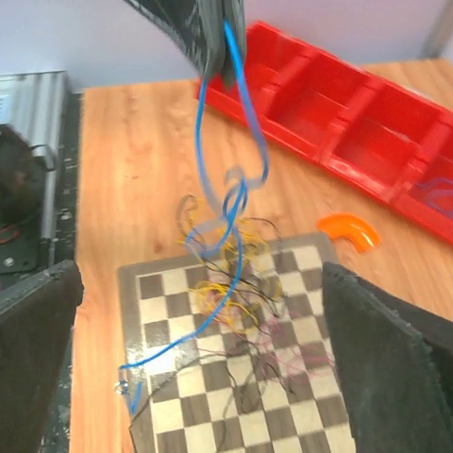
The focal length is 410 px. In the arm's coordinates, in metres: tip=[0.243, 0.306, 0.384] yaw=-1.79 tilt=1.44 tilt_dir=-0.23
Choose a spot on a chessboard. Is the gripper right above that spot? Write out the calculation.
Chessboard: pixel (243, 386)
Where the gripper would land: (197, 410)
Error right in the picture ≈ 0.051 m
Error up in the picture ≈ 0.026 m
Picture right, in the arm's axes = (cos(yaw), sin(yaw)) = (cos(-1.79), sin(-1.79)) = (-0.217, -0.976)
Picture up, in the arm's axes = (-sin(yaw), cos(yaw)) = (0.976, -0.217)
Move = error right × picture right + error up × picture up = 0.051 × (-0.217, -0.976) + 0.026 × (0.976, -0.217) = (0.014, -0.055) m
Goal = tip + move = (0.243, 0.306) + (0.014, -0.055) = (0.257, 0.251) m
Distance to move = √(0.014² + (-0.055)²) = 0.057 m
Lined up (within 0.02 m)? 0.057 ≥ 0.02, so no
